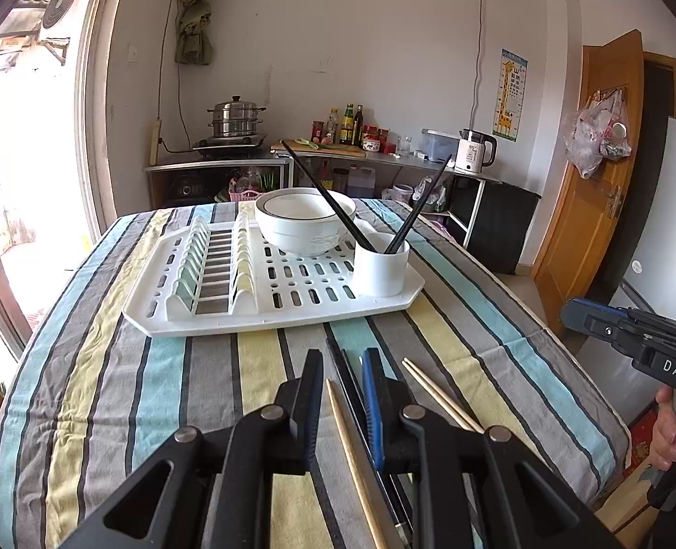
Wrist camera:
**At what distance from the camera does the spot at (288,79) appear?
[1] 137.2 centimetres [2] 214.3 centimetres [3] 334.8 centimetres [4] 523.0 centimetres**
1

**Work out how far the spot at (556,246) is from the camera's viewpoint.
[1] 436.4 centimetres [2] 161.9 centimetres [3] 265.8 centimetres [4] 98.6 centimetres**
2

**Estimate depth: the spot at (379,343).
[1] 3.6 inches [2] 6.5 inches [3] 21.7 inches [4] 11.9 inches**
4

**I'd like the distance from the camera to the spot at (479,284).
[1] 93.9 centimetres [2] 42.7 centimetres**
2

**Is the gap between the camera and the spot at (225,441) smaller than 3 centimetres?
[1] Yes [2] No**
2

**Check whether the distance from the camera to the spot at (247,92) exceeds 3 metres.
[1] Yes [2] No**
2

